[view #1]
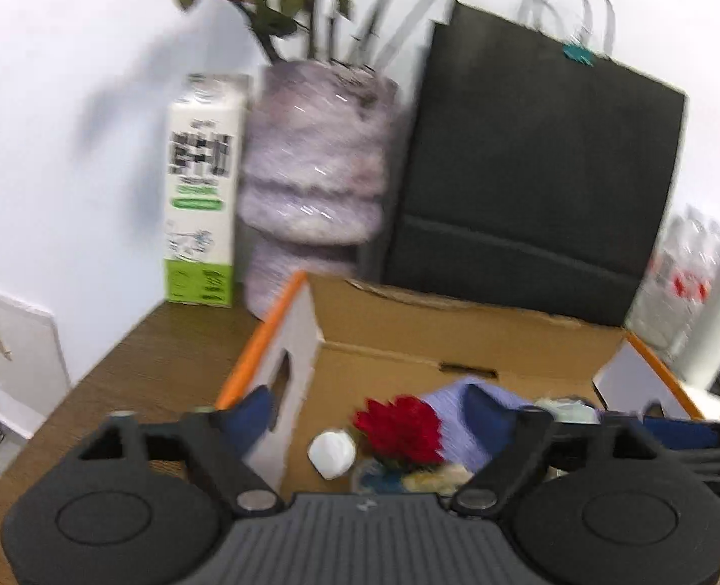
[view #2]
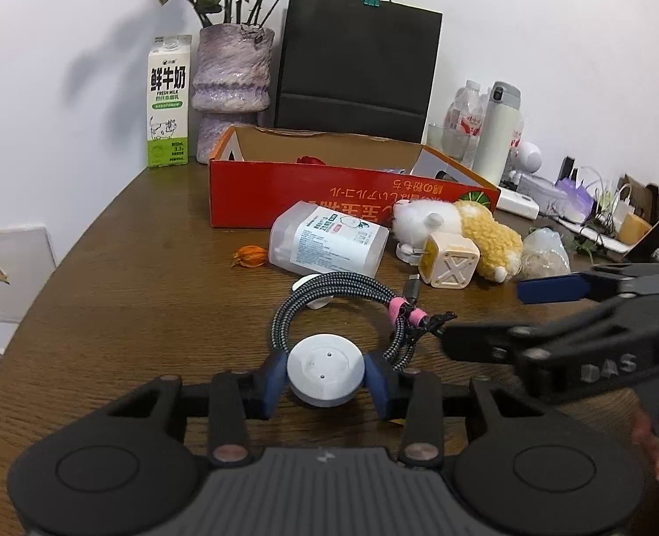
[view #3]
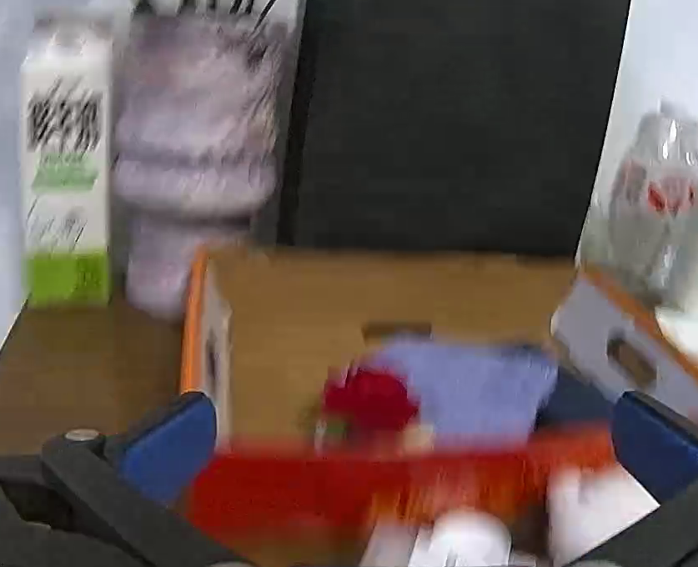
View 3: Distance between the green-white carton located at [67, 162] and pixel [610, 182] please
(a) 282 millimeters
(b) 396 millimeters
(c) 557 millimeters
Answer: c
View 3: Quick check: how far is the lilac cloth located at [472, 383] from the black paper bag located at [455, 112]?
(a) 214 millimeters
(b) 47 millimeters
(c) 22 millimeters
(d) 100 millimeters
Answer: a
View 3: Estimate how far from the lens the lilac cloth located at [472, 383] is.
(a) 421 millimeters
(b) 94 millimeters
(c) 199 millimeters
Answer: a
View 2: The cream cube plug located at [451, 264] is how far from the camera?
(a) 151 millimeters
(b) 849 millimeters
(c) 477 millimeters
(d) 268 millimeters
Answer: d
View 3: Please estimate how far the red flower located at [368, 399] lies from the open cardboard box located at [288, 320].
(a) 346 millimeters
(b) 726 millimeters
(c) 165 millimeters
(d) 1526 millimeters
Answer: c
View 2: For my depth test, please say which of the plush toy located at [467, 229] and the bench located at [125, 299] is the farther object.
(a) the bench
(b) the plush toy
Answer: b
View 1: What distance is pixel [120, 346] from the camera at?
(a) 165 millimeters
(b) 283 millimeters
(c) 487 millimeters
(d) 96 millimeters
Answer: b
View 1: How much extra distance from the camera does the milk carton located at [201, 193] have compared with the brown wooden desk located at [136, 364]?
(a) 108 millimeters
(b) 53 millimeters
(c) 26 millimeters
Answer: b
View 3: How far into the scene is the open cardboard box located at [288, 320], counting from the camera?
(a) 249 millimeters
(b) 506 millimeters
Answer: b
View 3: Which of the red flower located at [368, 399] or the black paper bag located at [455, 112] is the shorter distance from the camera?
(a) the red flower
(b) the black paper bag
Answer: a
